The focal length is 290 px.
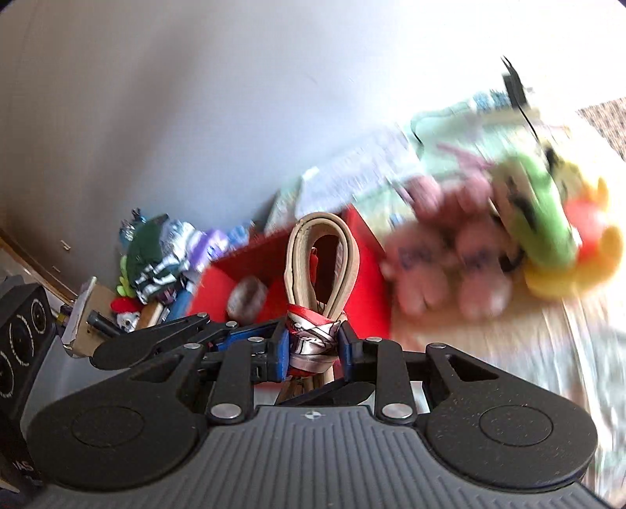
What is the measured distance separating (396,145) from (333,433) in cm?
62.1

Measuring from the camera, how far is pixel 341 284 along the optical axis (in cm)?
12.9

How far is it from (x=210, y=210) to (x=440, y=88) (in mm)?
801

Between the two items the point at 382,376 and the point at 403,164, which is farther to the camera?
the point at 403,164

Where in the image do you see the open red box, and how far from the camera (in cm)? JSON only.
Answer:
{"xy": [368, 274], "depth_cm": 33.6}

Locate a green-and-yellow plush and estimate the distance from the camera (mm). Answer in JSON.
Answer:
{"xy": [540, 223], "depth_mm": 187}

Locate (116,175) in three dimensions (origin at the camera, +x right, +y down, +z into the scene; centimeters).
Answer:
(-73.4, -29.3, 87.4)

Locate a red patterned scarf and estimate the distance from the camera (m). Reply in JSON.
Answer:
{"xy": [313, 341], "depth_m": 0.123}

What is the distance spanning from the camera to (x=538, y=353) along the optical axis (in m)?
0.218

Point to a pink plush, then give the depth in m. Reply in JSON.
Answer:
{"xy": [479, 271], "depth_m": 0.274}

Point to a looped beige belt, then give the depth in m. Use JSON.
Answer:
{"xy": [301, 251], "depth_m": 0.136}

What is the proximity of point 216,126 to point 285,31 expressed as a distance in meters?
0.321

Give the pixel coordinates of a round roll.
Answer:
(247,298)

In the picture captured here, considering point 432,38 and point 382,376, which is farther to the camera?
point 432,38

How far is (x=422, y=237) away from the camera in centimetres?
33.8

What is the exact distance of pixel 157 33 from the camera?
1.646ft

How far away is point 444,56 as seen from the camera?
49.4 centimetres

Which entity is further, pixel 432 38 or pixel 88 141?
pixel 88 141

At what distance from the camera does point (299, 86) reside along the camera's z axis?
61.1 centimetres

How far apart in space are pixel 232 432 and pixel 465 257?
1.037ft

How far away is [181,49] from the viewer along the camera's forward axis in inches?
21.32

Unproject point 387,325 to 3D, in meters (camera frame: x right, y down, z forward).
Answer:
(0.092, 0.089, 0.348)

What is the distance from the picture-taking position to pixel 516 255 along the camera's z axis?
0.228 m
